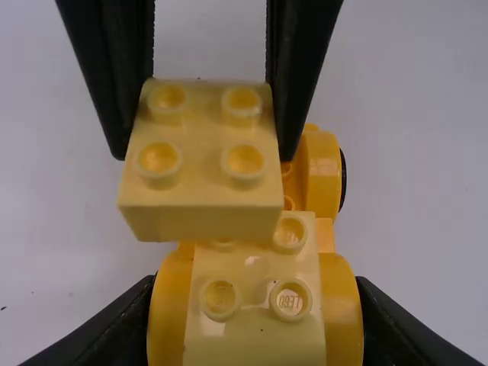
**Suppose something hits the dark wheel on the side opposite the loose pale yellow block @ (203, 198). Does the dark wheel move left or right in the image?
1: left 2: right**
1

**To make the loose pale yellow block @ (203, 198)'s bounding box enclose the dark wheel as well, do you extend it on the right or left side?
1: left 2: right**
2

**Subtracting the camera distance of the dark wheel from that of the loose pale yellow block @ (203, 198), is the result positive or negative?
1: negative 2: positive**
1

